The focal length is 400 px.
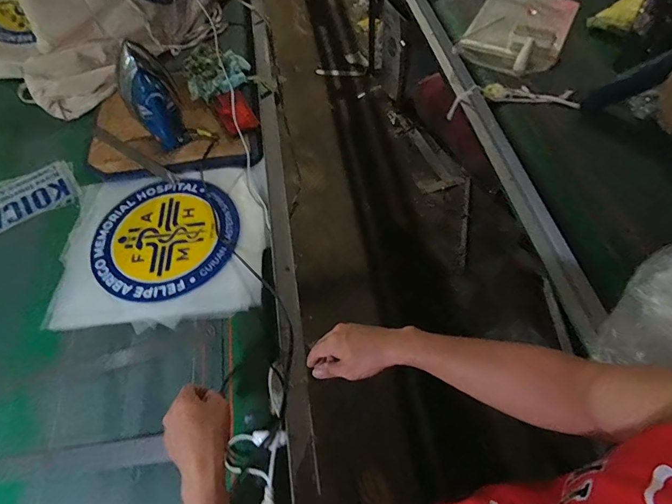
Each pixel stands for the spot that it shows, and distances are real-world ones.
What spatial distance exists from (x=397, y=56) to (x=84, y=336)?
1939 mm

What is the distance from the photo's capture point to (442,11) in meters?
1.351

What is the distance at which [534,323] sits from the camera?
154.7 centimetres

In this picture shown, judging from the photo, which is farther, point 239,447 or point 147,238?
point 147,238

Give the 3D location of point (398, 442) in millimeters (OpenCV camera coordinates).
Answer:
(205, 626, 1326)

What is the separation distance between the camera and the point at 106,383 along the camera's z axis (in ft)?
2.179

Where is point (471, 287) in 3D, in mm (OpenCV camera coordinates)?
(566, 150, 1681)

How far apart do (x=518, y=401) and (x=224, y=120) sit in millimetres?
861

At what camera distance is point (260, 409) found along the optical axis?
64.1cm

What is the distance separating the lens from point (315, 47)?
261.3 cm

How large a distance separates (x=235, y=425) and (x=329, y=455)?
81.0 cm

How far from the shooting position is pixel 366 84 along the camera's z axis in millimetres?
2349

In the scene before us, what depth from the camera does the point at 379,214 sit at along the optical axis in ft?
6.201

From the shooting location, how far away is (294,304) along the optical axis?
0.752 meters

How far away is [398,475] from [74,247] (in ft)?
3.735

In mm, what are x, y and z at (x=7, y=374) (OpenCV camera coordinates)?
(-555, 207, 683)

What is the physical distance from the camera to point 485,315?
1.633 meters

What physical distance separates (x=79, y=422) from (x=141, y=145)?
23.93 inches

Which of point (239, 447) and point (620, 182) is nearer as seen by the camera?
point (239, 447)

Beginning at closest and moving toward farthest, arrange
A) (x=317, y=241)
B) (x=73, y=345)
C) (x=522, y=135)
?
1. (x=73, y=345)
2. (x=522, y=135)
3. (x=317, y=241)

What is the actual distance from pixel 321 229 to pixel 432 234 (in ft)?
1.671

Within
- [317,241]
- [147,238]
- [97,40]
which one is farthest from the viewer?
[317,241]
